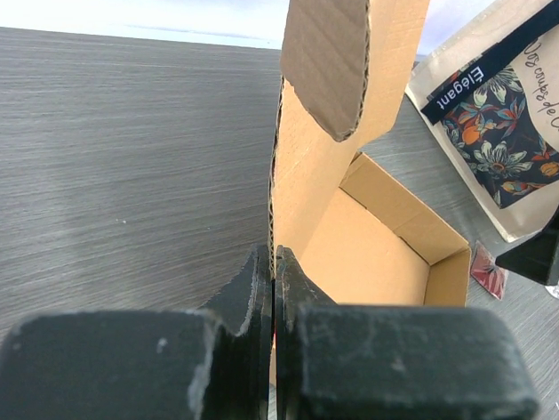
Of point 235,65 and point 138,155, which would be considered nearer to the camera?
point 138,155

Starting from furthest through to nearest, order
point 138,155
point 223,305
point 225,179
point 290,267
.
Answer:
point 225,179 > point 138,155 > point 290,267 > point 223,305

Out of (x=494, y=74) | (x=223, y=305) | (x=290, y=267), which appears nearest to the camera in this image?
(x=223, y=305)

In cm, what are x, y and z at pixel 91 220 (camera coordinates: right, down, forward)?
(-16.4, 0.9, 30.4)

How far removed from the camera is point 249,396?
61mm

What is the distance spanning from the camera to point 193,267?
1.069 feet

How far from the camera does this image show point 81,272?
28.3 cm

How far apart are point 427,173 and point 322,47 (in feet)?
1.706

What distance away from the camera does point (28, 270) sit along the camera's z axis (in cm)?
26.7

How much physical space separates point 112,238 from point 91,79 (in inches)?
6.92

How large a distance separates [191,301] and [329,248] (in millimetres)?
166

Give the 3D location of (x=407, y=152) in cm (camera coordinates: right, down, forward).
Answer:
(20.5, -9.2, 55.8)

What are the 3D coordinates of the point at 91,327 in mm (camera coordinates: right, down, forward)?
(-18, 11, 33)

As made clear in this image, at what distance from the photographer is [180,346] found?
0.031 meters

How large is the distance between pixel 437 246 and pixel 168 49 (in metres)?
0.418

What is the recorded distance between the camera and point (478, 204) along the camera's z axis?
1.924ft

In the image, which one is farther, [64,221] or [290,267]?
[64,221]

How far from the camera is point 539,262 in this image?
1.371 feet

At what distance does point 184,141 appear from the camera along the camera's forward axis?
380mm

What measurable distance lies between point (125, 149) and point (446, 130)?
20.08 inches

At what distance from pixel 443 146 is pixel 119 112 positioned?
0.515 m

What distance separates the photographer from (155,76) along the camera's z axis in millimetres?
399

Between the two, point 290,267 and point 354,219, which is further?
point 354,219
